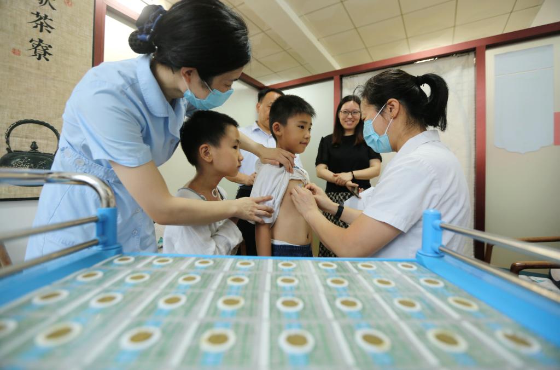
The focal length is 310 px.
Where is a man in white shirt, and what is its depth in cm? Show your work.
Location: (251, 159)
Edges: (240, 249), (267, 88)
Size in the image = sqrt((267 - 240)^2 + (249 - 88)^2) = 163 px
Real size ≈ 91.8 cm
Depth = focal length * real size / size in the image = 310 * 91.8 / 163 = 174.6 cm
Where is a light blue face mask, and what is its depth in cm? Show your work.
Location: (375, 137)
Edges: (373, 117), (381, 152)
Size in the image = sqrt((381 - 373)^2 + (152 - 117)^2) = 36 px
Real size ≈ 12.4 cm
Depth = focal length * real size / size in the image = 310 * 12.4 / 36 = 106.8 cm
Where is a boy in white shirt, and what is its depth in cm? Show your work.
Location: (282, 181)
Edges: (280, 255), (290, 95)
Size in the image = sqrt((290 - 280)^2 + (255 - 95)^2) = 160 px
Real size ≈ 58.9 cm
Depth = focal length * real size / size in the image = 310 * 58.9 / 160 = 114.1 cm
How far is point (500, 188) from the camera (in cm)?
174.1
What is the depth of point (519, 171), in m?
1.69
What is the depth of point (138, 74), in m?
0.78
